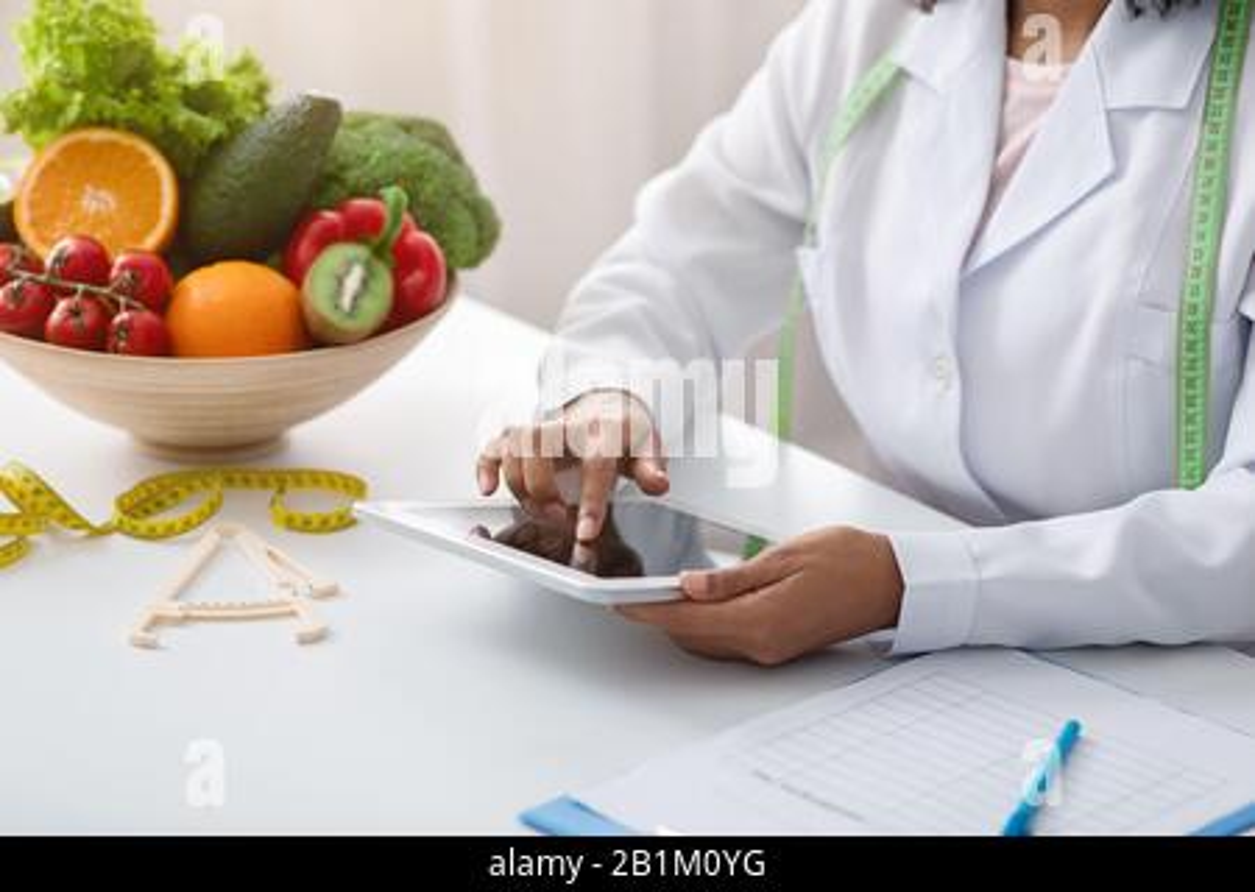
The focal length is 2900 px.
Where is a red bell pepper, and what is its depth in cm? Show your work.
Pixel: (363, 229)
Endpoints: (302, 224), (447, 288)
Span in the image = √((447 − 302)² + (288 − 224)²) = 158 px
Physical span ≈ 9.0 cm
Distance from the camera = focal length × physical span ÷ span in the image = 2900 × 9.0 ÷ 158 = 165.2 cm
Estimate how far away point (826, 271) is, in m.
1.716
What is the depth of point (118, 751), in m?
1.343
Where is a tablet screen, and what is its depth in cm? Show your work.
Pixel: (623, 542)
Endpoints: (469, 531), (743, 547)
Span in the image = √((743 − 469)² + (547 − 531)²) = 274 px
Physical span ≈ 14.0 cm
Distance from the camera = focal length × physical span ÷ span in the image = 2900 × 14.0 ÷ 274 = 148.2 cm
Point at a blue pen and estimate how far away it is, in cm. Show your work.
Pixel: (1041, 781)
Endpoints: (1010, 834), (1077, 723)
Span in the image = √((1077 − 1010)² + (834 − 723)²) = 130 px
Physical span ≈ 5.7 cm
Distance from the camera = focal length × physical span ÷ span in the image = 2900 × 5.7 ÷ 130 = 127.2 cm
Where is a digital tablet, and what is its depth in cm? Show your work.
Pixel: (556, 550)
Endpoints: (358, 517), (740, 558)
Span in the image = √((740 − 358)² + (558 − 517)²) = 384 px
Physical span ≈ 19.4 cm
Distance from the camera = focal length × physical span ÷ span in the image = 2900 × 19.4 ÷ 384 = 146.5 cm
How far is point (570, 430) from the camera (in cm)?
156.9
